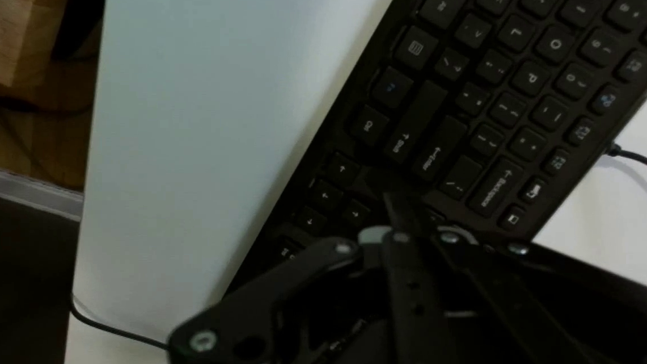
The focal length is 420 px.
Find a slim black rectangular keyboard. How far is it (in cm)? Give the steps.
Pixel: (515, 62)
Endpoints: (353, 71), (566, 195)
Span in pixels = sqrt((566 - 353)**2 + (195 - 71)**2) = 246 px
Physical span ~ 13.5 cm
Distance from the camera = focal length * physical span / span in pixels = 420 * 13.5 / 246 = 23.0 cm
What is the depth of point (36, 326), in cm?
76.7
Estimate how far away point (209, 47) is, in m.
0.248
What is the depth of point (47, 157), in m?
1.118
